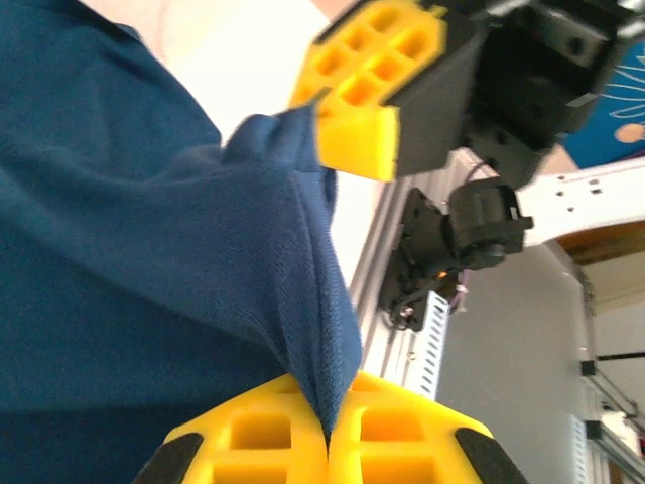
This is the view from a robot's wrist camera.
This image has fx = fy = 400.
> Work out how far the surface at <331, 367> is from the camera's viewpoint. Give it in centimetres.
The depth is 7.2 cm.
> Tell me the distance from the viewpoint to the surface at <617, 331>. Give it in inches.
Somewhere near 68.7 in.
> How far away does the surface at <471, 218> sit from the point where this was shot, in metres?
Depth: 0.405 m.
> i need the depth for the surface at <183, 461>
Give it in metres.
Roughly 0.056 m.
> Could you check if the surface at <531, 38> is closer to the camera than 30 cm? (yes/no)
Yes.
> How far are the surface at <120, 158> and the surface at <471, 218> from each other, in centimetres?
About 32.6 cm apart.
